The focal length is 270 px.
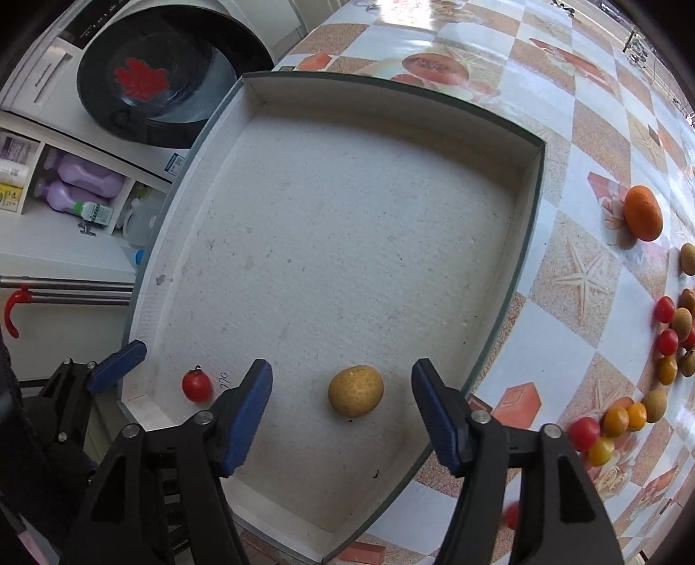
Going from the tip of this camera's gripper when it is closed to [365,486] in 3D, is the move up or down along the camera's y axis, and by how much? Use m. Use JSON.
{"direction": "down", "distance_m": 0.084}

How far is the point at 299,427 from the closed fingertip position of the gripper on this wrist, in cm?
5.4

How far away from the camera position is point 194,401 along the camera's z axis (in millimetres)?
152

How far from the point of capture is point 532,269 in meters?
0.123

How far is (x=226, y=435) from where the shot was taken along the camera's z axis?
2.70 inches

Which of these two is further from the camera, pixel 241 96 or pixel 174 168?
pixel 174 168

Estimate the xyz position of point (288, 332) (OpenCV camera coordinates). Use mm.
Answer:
(-30, 20, 152)

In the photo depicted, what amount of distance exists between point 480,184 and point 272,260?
5.22 inches

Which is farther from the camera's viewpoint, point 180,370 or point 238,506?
point 180,370

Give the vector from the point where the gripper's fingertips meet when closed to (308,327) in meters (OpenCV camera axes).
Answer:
(-0.020, -0.019, 0.020)

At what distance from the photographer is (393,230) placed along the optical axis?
0.141 metres

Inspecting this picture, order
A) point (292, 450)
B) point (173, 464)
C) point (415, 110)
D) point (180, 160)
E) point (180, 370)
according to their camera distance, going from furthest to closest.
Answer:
point (180, 160) → point (180, 370) → point (292, 450) → point (415, 110) → point (173, 464)

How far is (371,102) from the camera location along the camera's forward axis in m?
0.136

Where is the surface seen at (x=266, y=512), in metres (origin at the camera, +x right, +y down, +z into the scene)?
(-0.054, 0.158, 0.143)

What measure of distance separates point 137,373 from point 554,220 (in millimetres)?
332

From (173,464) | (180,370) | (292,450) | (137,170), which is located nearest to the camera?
(173,464)

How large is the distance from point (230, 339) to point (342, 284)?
8.2 centimetres

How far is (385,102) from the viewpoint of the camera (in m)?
0.131

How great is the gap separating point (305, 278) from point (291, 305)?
0.017 metres

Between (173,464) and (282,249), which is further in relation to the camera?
(282,249)

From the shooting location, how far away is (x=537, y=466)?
52 mm

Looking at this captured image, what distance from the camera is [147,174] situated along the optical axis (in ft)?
1.999

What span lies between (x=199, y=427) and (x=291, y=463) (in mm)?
105

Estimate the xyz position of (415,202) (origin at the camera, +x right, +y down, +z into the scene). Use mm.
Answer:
(41, -53, 139)

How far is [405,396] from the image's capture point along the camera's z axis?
5.32 inches

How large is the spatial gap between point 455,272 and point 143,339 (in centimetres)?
23.0

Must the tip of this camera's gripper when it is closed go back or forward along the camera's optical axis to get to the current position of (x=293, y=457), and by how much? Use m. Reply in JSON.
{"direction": "forward", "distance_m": 0.019}
